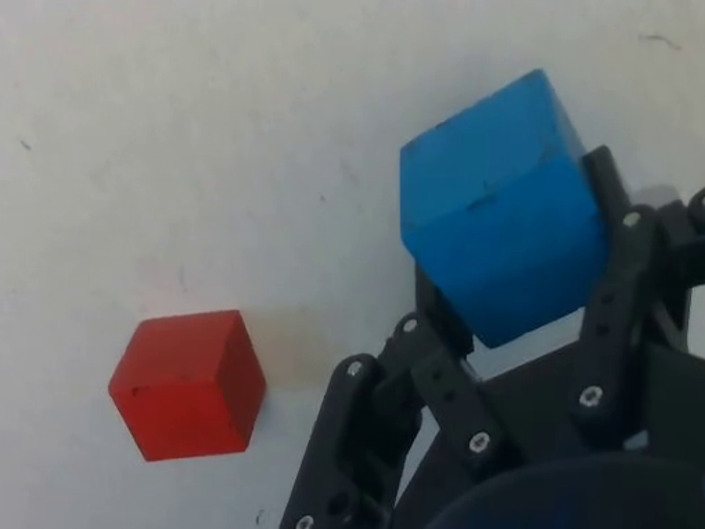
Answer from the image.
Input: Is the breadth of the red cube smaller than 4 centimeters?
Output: no
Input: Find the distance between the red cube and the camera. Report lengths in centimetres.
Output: 37 centimeters
